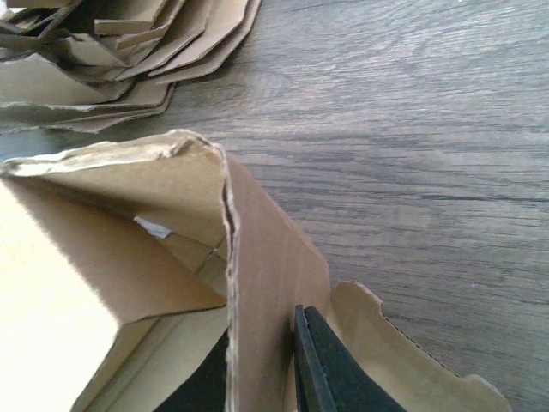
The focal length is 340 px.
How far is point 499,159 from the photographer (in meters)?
0.141

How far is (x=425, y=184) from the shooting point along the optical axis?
5.92 inches

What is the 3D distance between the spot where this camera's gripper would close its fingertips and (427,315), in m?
0.069

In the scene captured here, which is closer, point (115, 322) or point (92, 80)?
point (115, 322)

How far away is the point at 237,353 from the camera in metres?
0.062

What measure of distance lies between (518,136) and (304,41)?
0.465 feet

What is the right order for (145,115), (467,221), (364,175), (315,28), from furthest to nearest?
(145,115) > (315,28) > (364,175) > (467,221)

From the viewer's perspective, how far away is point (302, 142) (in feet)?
0.625

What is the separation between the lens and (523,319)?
117 millimetres

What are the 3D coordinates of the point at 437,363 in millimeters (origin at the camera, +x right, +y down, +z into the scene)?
(60, 57, 121)

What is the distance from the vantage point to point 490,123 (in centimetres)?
14.8

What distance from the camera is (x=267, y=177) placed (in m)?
0.192

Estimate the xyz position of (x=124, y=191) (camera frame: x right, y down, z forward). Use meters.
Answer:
(-0.040, -0.004, 0.090)

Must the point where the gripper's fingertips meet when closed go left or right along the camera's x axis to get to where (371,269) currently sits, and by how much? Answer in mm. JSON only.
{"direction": "right", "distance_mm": 41}

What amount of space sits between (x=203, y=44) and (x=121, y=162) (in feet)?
0.647

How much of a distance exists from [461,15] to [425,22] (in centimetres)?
1.7

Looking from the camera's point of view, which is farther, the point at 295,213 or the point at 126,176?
the point at 295,213

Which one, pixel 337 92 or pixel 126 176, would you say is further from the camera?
pixel 337 92

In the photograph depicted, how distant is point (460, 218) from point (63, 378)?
14.3 centimetres

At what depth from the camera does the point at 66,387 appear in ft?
0.217

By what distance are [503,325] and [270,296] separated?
0.096m

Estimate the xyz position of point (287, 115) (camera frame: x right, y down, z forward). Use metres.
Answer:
(0.009, -0.055, 0.203)

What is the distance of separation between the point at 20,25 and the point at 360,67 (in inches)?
10.41

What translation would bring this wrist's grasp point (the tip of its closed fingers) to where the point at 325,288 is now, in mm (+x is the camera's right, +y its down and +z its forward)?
(20, -1, 41)

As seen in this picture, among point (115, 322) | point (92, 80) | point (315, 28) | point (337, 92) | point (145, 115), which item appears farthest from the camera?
point (92, 80)

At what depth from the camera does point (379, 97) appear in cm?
17.9

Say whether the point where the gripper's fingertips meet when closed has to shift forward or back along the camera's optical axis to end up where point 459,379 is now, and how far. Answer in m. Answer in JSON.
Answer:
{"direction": "forward", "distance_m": 0.022}
